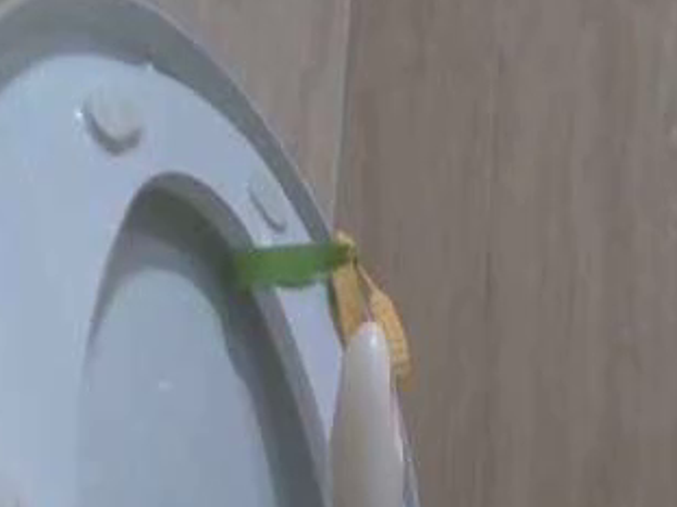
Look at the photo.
The spot at (571, 99) appears at a camera distance of 84.5 centimetres.
The camera sees the toilet brush at (364, 455) at a depth of 18.9 centimetres.
Of the spot at (129, 90) and the spot at (362, 157), the camera is closer to the spot at (129, 90).
